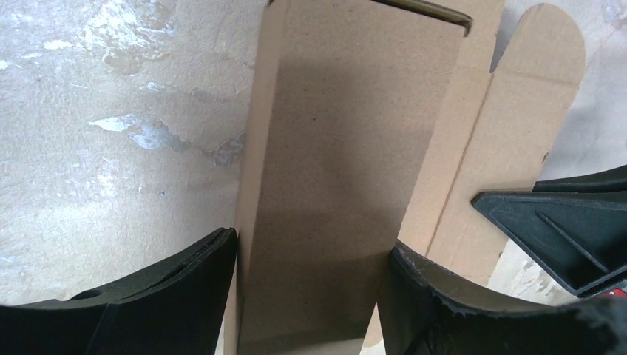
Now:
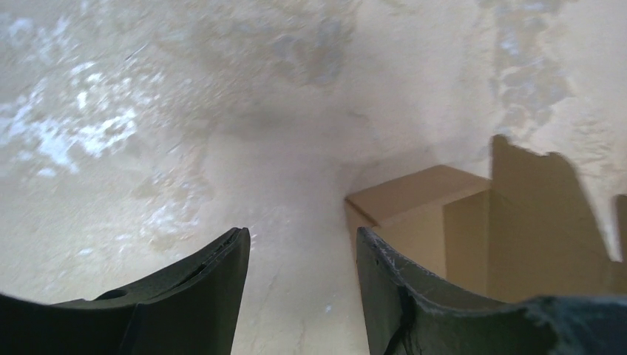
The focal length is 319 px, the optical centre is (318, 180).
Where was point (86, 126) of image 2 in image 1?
out of view
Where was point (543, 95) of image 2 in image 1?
out of view
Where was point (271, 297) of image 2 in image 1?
hidden
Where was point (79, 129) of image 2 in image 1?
out of view
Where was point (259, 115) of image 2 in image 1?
out of view
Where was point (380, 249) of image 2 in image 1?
on the gripper
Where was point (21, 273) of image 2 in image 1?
out of view
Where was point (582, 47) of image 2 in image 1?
out of view
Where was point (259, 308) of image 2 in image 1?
hidden
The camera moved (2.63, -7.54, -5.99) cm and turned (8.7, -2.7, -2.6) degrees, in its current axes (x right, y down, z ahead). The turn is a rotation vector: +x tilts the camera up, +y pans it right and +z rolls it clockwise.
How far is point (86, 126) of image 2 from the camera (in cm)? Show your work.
In image 1: out of view, so can't triangulate
Depth: about 17.7 cm
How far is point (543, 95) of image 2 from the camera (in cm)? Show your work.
In image 1: out of view, so can't triangulate
Depth: about 28.2 cm
